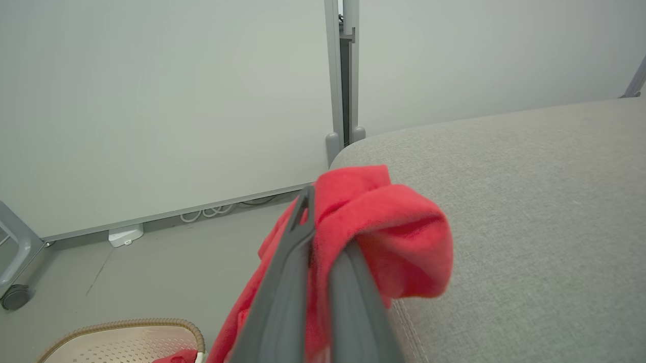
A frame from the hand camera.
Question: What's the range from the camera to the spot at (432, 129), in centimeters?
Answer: 45 centimeters

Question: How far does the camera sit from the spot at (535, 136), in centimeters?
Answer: 38 centimeters

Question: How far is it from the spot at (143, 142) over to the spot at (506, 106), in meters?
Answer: 1.08 meters

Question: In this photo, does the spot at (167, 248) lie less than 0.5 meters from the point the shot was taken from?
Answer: No

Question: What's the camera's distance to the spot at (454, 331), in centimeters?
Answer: 19 centimeters

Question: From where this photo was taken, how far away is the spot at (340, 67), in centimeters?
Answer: 62 centimeters

